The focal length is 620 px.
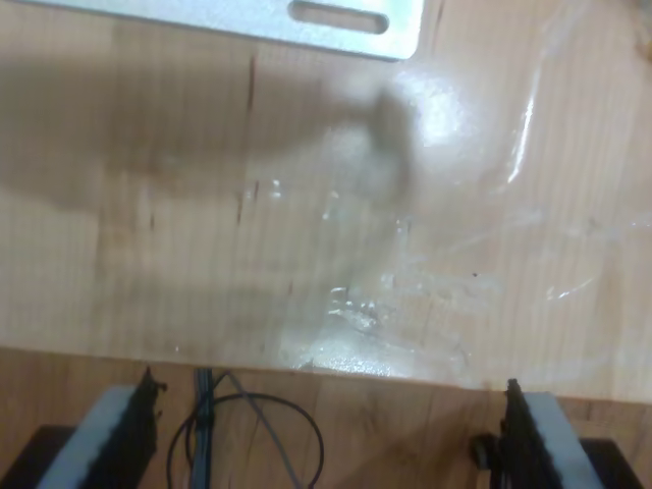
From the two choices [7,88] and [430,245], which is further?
[430,245]

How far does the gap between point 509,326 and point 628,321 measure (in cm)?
4.6

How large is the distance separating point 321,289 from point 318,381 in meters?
0.033

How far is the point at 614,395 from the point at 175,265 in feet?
0.557

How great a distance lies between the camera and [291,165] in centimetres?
20.3

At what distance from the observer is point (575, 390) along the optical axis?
0.234 meters

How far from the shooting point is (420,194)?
0.211 m

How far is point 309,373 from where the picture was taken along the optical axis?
0.218m

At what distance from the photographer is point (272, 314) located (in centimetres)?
21.3

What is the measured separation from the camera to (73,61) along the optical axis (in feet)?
0.618

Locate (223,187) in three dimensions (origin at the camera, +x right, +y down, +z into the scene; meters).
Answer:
(-0.036, -0.018, 0.202)

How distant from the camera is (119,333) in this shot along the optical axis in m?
0.207

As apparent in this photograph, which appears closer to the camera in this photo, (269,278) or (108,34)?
(108,34)

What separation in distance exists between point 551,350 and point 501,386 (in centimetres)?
2.3

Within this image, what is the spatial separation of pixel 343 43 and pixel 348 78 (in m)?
0.011

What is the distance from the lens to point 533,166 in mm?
215

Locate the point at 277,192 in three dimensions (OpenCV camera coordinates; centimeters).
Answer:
(-1.8, -1.7, 20.5)

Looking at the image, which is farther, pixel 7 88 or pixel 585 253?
pixel 585 253

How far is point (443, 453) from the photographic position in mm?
231

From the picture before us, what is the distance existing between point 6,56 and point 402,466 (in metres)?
0.190

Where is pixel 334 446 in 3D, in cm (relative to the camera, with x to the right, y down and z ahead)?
(0.0, 7.4, 22.5)
